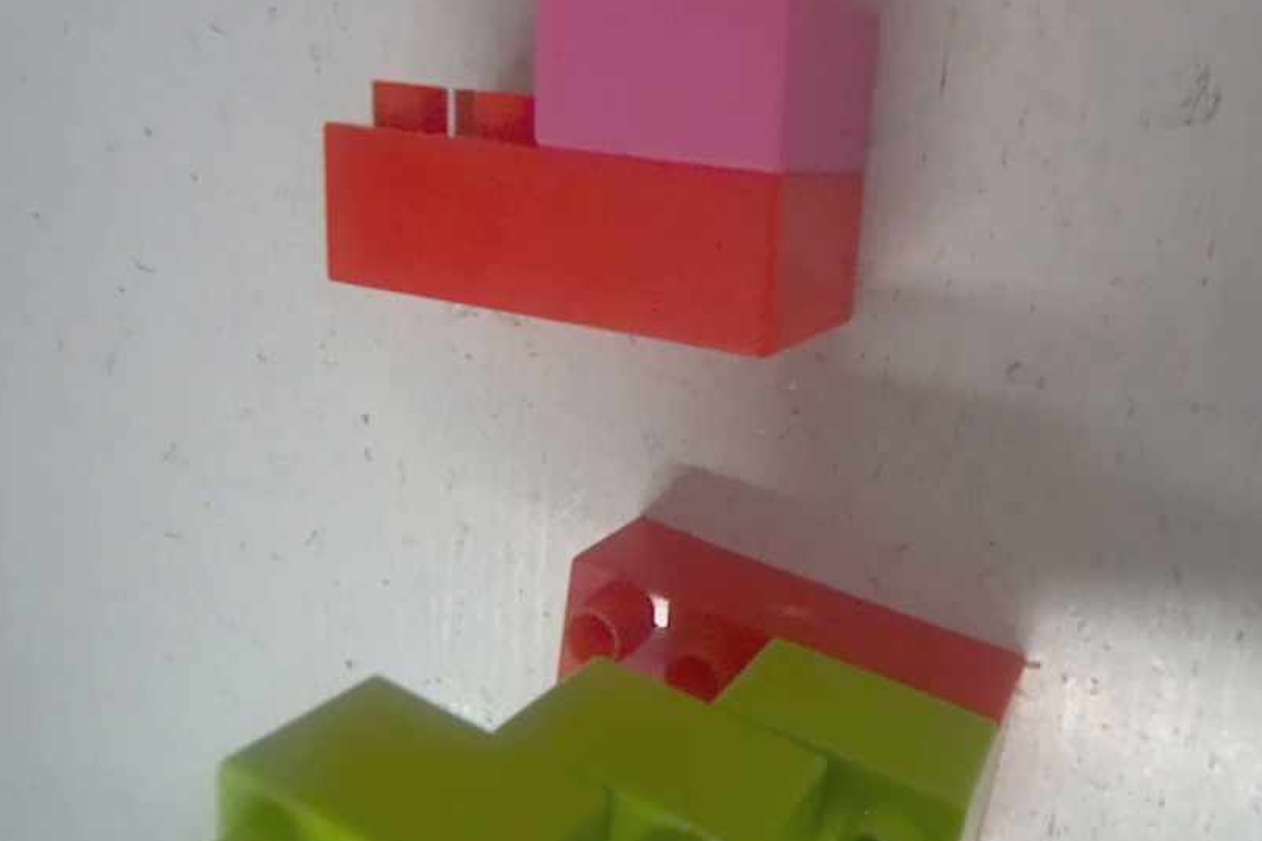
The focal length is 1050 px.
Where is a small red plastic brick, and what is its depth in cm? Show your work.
Position in the image: (737, 601)
Edges: (568, 592), (1025, 666)
Size in the image = √((1025 − 568)² + (666 − 592)²) = 463 px
True size ≈ 6.2 cm
Distance from the camera = focal length × true size ÷ size in the image = 1050 × 6.2 ÷ 463 = 14.1 cm
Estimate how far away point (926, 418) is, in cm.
14.2
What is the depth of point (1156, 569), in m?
0.135
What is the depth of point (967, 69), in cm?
13.0
